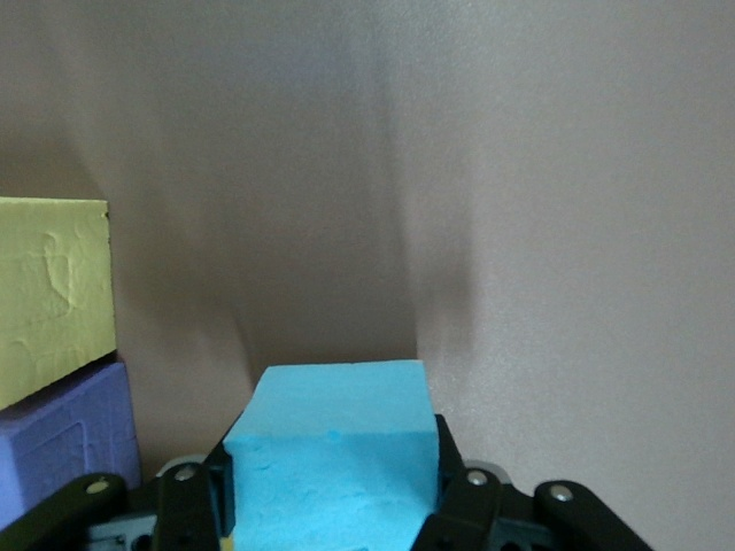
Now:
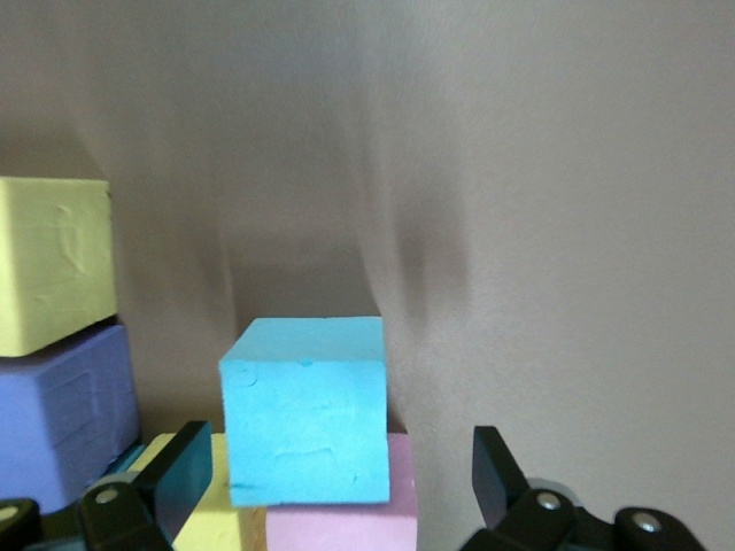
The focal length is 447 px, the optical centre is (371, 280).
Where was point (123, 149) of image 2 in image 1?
[123, 164]
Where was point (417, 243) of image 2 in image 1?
[460, 272]
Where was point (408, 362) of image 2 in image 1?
[447, 407]
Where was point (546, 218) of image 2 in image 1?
[611, 242]
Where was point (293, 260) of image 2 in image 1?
[316, 289]
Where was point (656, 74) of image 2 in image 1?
out of view
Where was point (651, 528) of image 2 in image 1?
on the gripper
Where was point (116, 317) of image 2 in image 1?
[115, 353]
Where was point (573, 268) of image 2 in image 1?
[643, 300]
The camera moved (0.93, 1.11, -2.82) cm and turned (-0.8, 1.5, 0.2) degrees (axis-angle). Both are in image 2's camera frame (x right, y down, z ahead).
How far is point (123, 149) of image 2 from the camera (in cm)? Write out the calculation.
Same point in image 1: (123, 164)
Lens distortion: small
With the camera's turn undone = (123, 164) rotated by (0.8, -1.5, -0.2) degrees = (106, 156)
Shift in x = 106 − 123 = -17 px
Pixels from centre = 106 − 371 = -265 px
Depth = (focal length × move right − pixels from centre × move ahead) / shift = (447 × 0.93 − (-265) × (-2.82)) / (-17) = (415.71 − 747.3) / (-17) = -331.59 / (-17) = 19.5 cm
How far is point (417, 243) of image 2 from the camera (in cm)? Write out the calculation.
Same point in image 1: (460, 272)
Lens distortion: small
With the camera's turn undone = (460, 272) rotated by (0.8, -1.5, -0.2) degrees = (448, 266)
Shift in x = 448 − 417 = 31 px
Pixels from centre = 448 − 371 = 77 px
Depth = (focal length × move right − pixels from centre × move ahead) / shift = (447 × 0.93 − 77 × (-2.82)) / 31 = (415.71 − (-217.14)) / 31 = 632.85 / 31 = 20.4 cm
